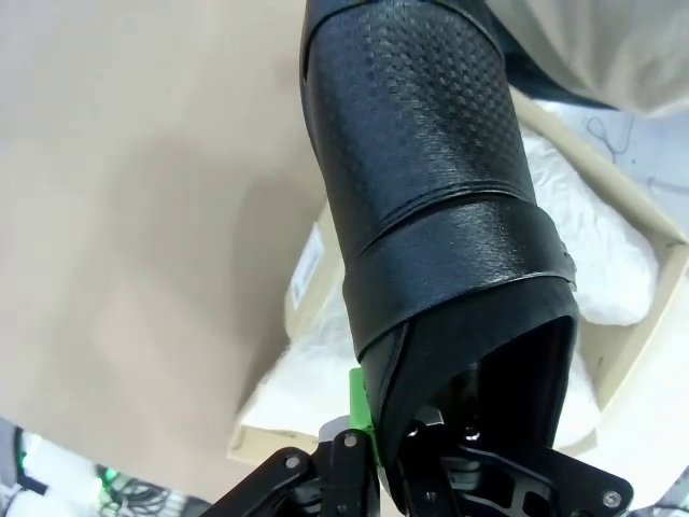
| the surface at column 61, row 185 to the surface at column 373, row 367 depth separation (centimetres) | 20.5 |
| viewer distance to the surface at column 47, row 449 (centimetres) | 46.9 |
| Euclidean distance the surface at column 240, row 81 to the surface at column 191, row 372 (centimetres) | 29.3 |
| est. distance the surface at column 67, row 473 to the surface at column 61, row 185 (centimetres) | 48.6 |
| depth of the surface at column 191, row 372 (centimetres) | 38.3 |
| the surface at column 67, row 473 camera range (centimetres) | 46.0 |
